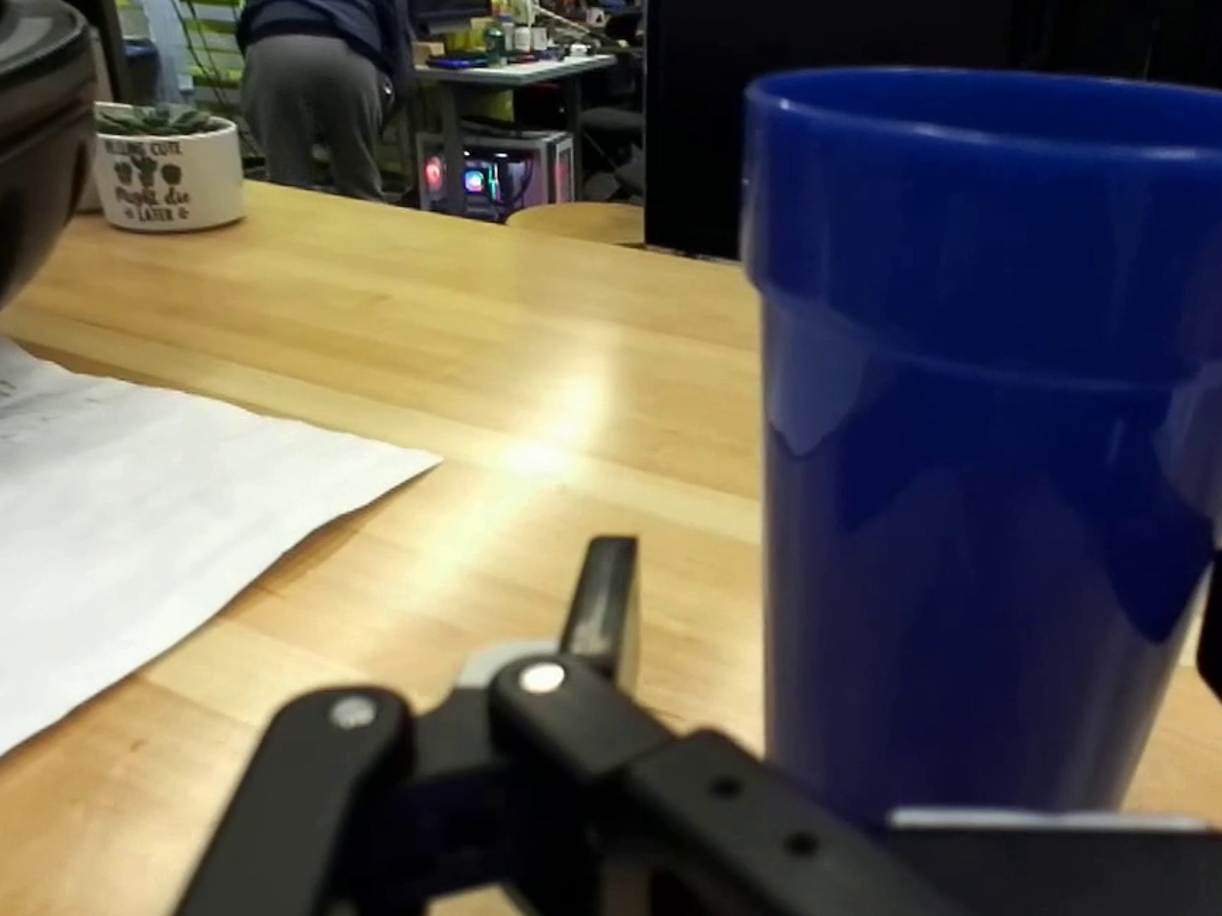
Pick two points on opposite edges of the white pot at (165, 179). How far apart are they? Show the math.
True size: about 5.7 cm
Edge pixels: (163, 137), (176, 232)
Size in pixels = sqrt((176 - 163)^2 + (232 - 137)^2) = 96 px
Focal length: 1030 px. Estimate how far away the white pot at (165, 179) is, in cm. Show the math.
Distance from the camera = focal length * true size / size in pixels = 1030 * 5.7 / 96 = 61.2 cm
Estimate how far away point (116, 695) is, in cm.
24.8
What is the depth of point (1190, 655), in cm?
28.8
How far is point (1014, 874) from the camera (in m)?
0.09
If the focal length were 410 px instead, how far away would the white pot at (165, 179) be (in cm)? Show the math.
Distance from the camera = focal length * true size / size in pixels = 410 * 5.7 / 96 = 24.3 cm
